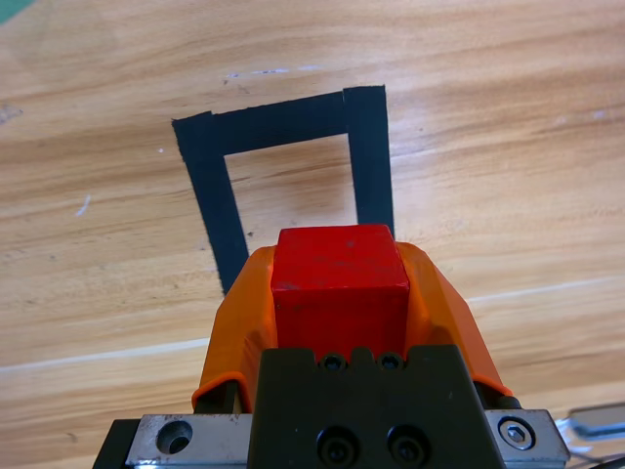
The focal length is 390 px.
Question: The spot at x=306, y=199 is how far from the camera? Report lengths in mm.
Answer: 202 mm

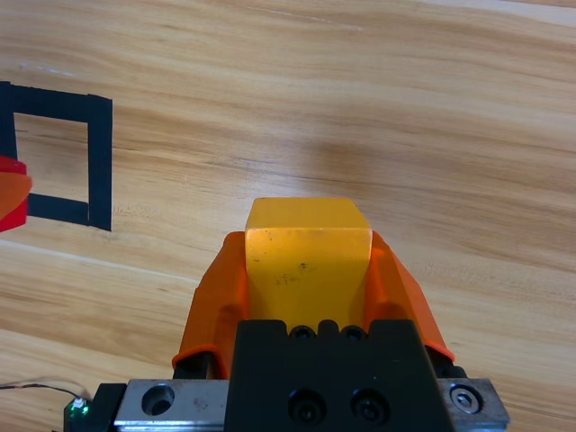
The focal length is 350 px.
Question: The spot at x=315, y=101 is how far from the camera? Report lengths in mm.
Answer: 235 mm

